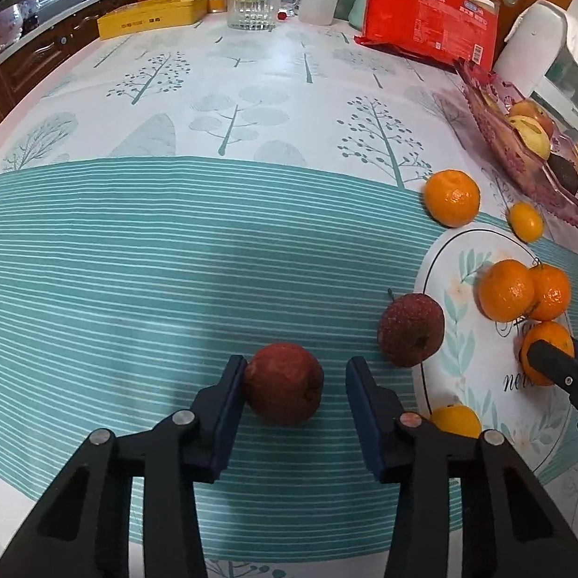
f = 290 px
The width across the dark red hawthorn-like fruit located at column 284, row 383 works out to 3 cm.
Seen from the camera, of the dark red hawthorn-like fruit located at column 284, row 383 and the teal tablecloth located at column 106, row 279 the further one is the teal tablecloth.
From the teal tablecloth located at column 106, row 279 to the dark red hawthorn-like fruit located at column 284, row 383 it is 11 cm.
